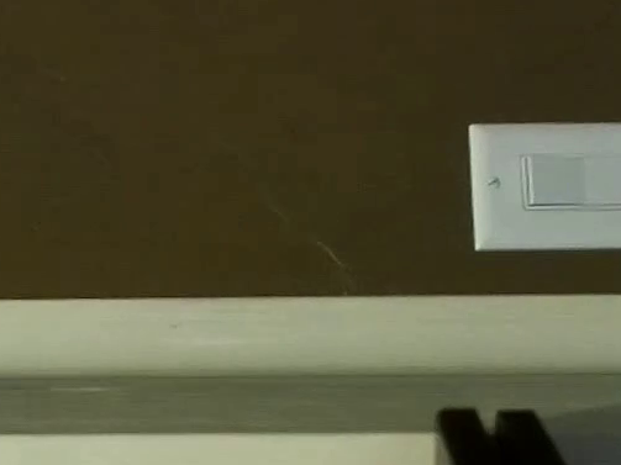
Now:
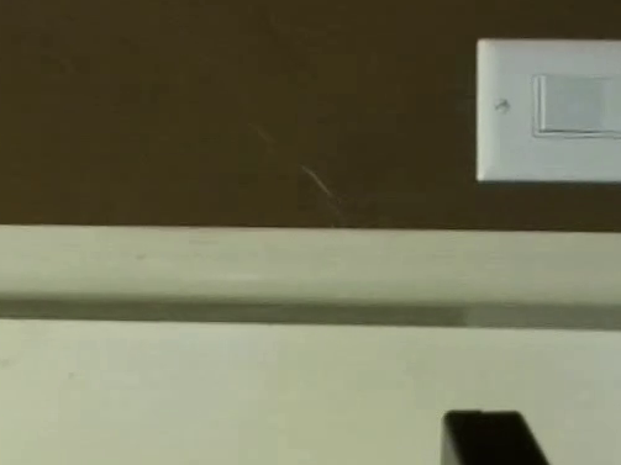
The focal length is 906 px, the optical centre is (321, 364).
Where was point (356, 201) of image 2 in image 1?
[365, 271]
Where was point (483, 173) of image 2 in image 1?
[480, 243]
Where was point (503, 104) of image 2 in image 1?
[494, 181]
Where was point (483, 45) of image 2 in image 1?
[473, 129]
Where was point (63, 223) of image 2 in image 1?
[98, 297]
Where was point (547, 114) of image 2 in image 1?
[535, 189]
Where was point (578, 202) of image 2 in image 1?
[566, 268]
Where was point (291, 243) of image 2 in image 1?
[310, 310]
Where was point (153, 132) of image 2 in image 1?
[179, 213]
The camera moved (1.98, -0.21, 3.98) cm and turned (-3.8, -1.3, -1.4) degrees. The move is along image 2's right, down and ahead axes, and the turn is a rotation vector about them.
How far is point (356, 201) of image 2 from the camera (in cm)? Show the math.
In image 1: (365, 271)
Lens distortion: small
Without the rotation = (365, 271) rotated by (3.8, 1.3, 1.4) degrees = (389, 211)
Shift in x = 389 - 356 = 33 px
Pixels from centre = 389 - 321 = 68 px
Depth = (focal length * move right - pixels from centre * move ahead) / shift = (906 * 1.98 - 68 * 3.98) / 33 = (1793.88 - 270.64) / 33 = 1523.24 / 33 = 46.2 cm
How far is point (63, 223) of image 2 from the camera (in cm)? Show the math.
In image 1: (98, 297)
Lens distortion: small
Without the rotation = (98, 297) rotated by (3.8, 1.3, 1.4) degrees = (121, 232)
Shift in x = 121 - 63 = 58 px
Pixels from centre = 121 - 321 = -200 px
Depth = (focal length * move right - pixels from centre * move ahead) / shift = (906 * 1.98 - (-200) * 3.98) / 58 = (1793.88 - (-796)) / 58 = 2589.88 / 58 = 44.7 cm
